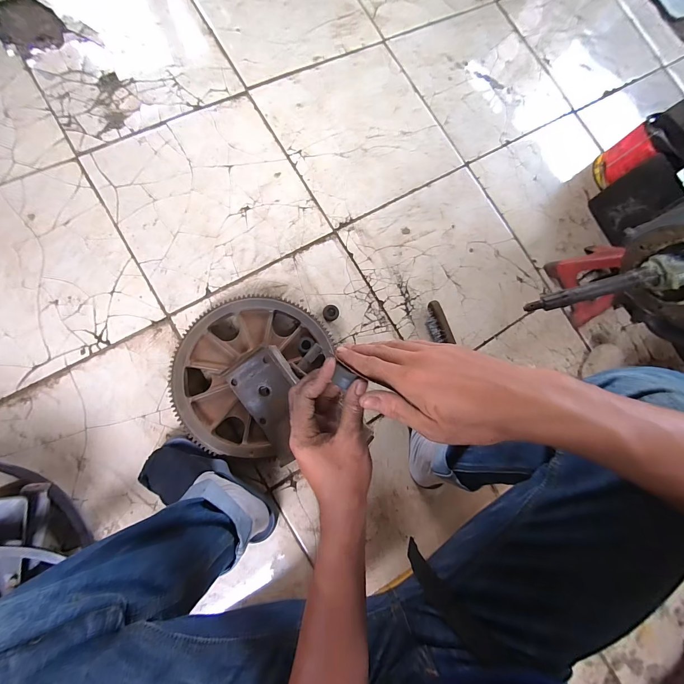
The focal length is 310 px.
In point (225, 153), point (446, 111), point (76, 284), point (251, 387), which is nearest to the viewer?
point (251, 387)

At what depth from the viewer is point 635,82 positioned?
973mm

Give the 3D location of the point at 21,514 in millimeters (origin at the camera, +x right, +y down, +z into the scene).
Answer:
(-487, 261, 477)

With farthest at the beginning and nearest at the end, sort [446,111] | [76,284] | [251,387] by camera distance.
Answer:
[446,111], [76,284], [251,387]

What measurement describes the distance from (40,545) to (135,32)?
40.96 inches

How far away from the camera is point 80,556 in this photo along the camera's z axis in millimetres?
284

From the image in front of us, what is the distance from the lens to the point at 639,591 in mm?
273

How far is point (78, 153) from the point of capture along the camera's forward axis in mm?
670

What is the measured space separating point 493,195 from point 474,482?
702mm

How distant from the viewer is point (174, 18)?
2.399 feet

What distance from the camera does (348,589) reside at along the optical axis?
0.258 metres

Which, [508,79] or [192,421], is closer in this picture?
[192,421]

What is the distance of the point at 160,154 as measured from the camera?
0.696 metres

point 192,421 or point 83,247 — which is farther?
point 83,247

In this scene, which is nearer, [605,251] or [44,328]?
[44,328]

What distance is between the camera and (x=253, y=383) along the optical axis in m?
0.574

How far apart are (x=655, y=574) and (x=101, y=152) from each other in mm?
1078

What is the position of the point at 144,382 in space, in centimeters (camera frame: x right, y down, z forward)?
(-39.7, 8.1, 62.9)

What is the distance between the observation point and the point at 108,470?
592 mm

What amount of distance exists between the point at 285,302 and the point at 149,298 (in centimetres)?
28.6

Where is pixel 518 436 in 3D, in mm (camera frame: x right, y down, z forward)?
(122, 66, 218)

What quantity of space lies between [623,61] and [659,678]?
1.596m

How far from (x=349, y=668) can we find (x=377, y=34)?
1.214 meters
